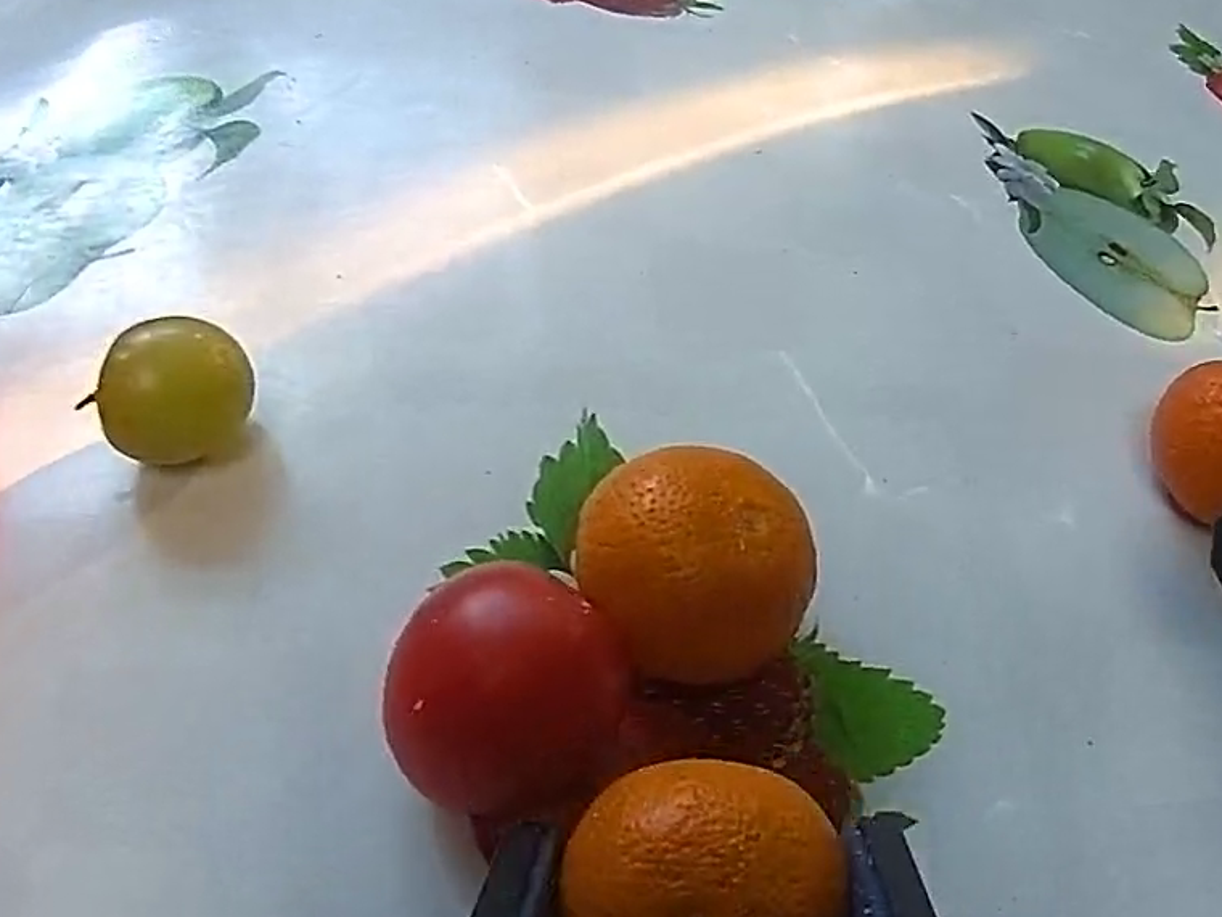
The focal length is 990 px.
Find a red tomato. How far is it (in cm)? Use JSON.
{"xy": [510, 681], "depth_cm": 12.1}
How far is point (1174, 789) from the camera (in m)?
0.156
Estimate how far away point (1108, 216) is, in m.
0.245
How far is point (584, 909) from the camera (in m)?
0.108
